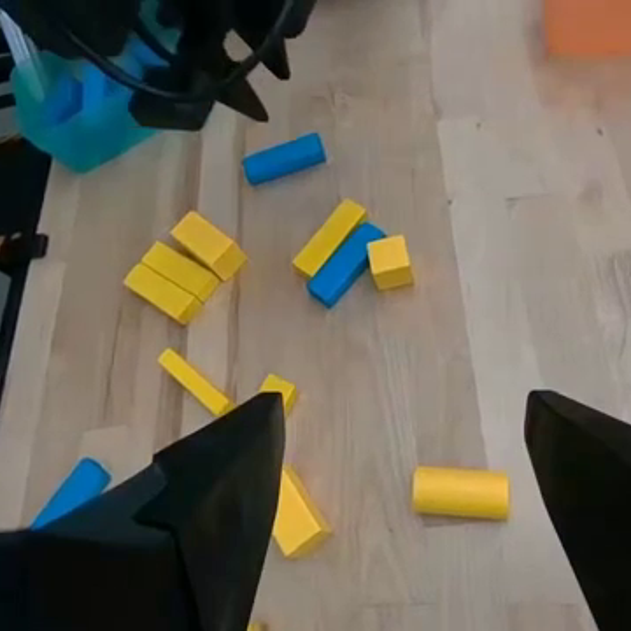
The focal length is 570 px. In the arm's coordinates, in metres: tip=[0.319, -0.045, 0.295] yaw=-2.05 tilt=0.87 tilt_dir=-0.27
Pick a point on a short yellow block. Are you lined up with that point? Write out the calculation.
Short yellow block: pixel (160, 291)
Spot straight below the gripper: (484, 553)
Error right in the picture ≈ -0.254 m
Error up in the picture ≈ 0.216 m
Picture right, in the arm's axes = (cos(yaw), sin(yaw)) = (cos(-2.05), sin(-2.05)) = (-0.461, -0.887)
Picture up, in the arm's axes = (-sin(yaw), cos(yaw)) = (0.887, -0.461)
Move = error right · picture right + error up · picture up = -0.254 · (-0.461, -0.887) + 0.216 · (0.887, -0.461) = (0.309, 0.126) m
New position = tip + move = (0.319, -0.045) + (0.309, 0.126) = (0.628, 0.081) m
Distance to move = √(0.309² + 0.126²) = 0.334 m
Lined up (within 0.02 m)? 0.334 ≥ 0.02, so no
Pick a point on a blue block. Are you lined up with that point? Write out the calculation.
Blue block: pixel (346, 263)
Spot straight below the gripper: (484, 553)
Error right in the picture ≈ -0.087 m
Error up in the picture ≈ 0.219 m
Picture right, in the arm's axes = (cos(yaw), sin(yaw)) = (cos(-2.05), sin(-2.05)) = (-0.461, -0.887)
Picture up, in the arm's axes = (-sin(yaw), cos(yaw)) = (0.887, -0.461)
Move = error right · picture right + error up · picture up = -0.087 · (-0.461, -0.887) + 0.219 · (0.887, -0.461) = (0.234, -0.024) m
New position = tip + move = (0.319, -0.045) + (0.234, -0.024) = (0.553, -0.069) m
Distance to move = √(0.234² + (-0.024)²) = 0.235 m
Lined up (within 0.02 m)? 0.235 ≥ 0.02, so no
